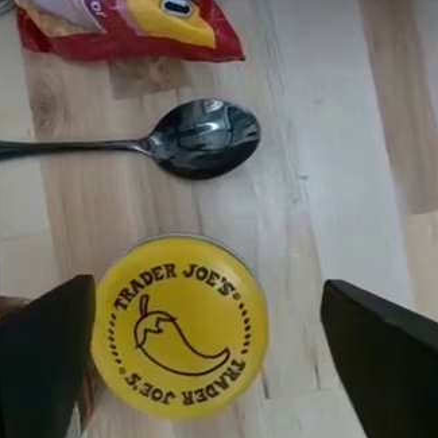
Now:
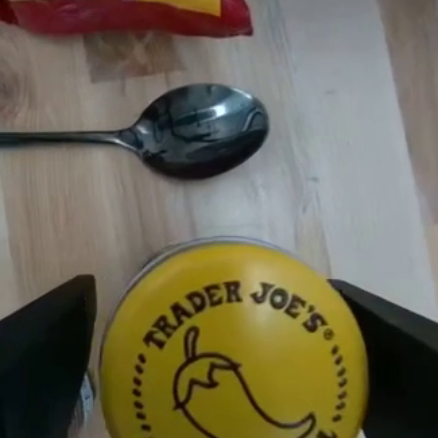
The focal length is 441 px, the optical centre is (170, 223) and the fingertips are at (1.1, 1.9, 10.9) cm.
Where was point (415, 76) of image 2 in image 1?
[394, 83]
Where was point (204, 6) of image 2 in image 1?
[202, 40]
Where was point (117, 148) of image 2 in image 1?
[137, 154]
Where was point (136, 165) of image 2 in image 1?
[153, 167]
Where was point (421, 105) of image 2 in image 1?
[399, 111]
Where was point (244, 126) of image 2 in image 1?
[232, 139]
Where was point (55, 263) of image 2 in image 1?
[87, 248]
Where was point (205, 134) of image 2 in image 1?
[202, 144]
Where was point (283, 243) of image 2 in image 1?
[276, 230]
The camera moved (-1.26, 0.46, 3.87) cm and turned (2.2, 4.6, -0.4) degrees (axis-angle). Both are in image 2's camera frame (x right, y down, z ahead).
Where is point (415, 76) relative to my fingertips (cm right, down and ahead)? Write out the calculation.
In image 1: (394, 83)
Lens distortion: small
With the camera's turn undone = (394, 83) rotated by (-2.2, -4.6, 0.4) degrees = (350, 107)
Parallax in x = 350 - 415 = -65 px
Pixels from centre = 350 - 170 = 180 px
Depth = (focal length × move right - pixels from centre × move ahead) / parallax = (441 × (-1.26) - 180 × 3.87) / (-65) = (-555.66 - 696.6) / (-65) = -1252.26 / (-65) = 19.3 cm
Right of the camera ≈ 10.9 cm
Down from the camera ≈ -6.5 cm
Offset = (right, down, depth) - fingertips = (10.9, -6.5, 19.3) - (1.1, 1.9, 10.9) = (9.8, -8.4, 8.4) cm
If I closed now, would that point be between the fingertips? no
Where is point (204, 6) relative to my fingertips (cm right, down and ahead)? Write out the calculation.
In image 1: (202, 40)
Lens distortion: small
With the camera's turn undone = (202, 40) rotated by (-2.2, -4.6, 0.4) degrees = (168, 60)
Parallax in y = 60 - 6 = 54 px
Pixels from centre = 60 - 223 = -163 px
Depth = (focal length × move down - pixels from centre × move ahead) / parallax = (441 × 0.46 - (-163) × 3.87) / 54 = (202.86 - (-630.81)) / 54 = 833.67 / 54 = 15.4 cm
Right of the camera = (x - centre x) × depth / focal length = (204 - 170) × 15.4 / 441 = 1.2 cm
Down from the camera = (y - centre y) × depth / focal length = (6 - 223) × 15.4 / 441 = -7.6 cm
Offset = (right, down, depth) - fingertips = (1.2, -7.6, 15.4) - (1.1, 1.9, 10.9) = (0.1, -9.5, 4.5) cm
If I closed now, would that point be between the fingertips? no
